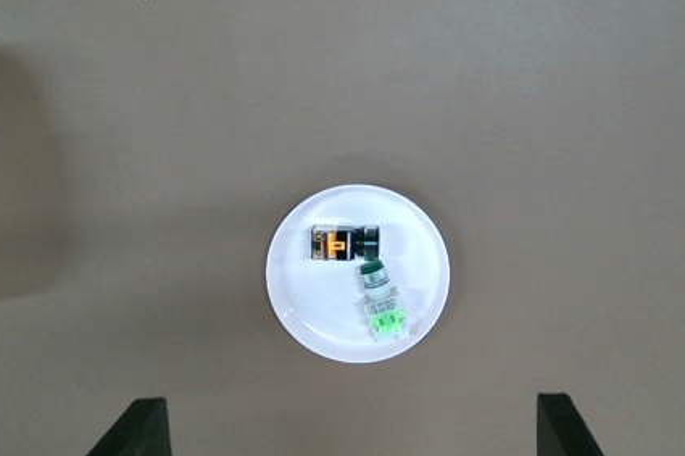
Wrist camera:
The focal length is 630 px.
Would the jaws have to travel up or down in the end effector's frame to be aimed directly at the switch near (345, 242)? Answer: Down
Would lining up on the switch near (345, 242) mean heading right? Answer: No
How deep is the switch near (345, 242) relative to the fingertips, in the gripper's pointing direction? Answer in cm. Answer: 43.9cm
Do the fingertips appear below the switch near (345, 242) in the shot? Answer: Yes
